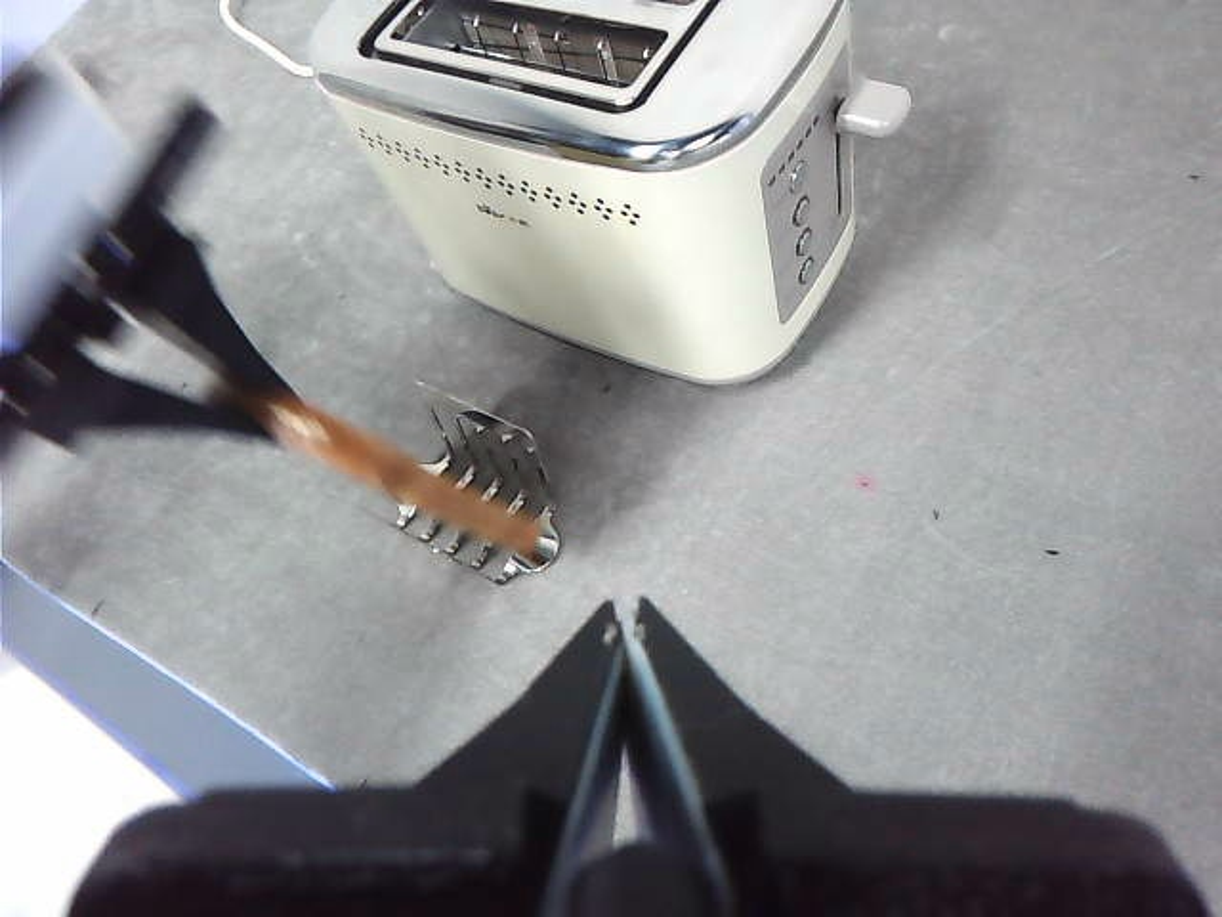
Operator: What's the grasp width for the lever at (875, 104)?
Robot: About 2.8 cm across.
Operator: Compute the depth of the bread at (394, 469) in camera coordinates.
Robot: Around 35.0 cm.
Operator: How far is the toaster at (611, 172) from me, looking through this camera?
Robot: 34.6 cm from the camera.
